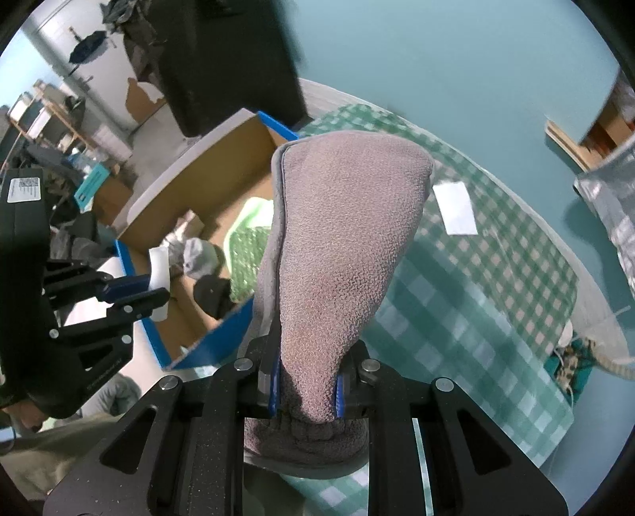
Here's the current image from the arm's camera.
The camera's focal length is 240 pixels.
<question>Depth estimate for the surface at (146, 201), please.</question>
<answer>About 45.4 centimetres</answer>
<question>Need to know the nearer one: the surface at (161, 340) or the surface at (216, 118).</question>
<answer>The surface at (161, 340)</answer>
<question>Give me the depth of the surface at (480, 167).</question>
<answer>About 62.8 centimetres</answer>
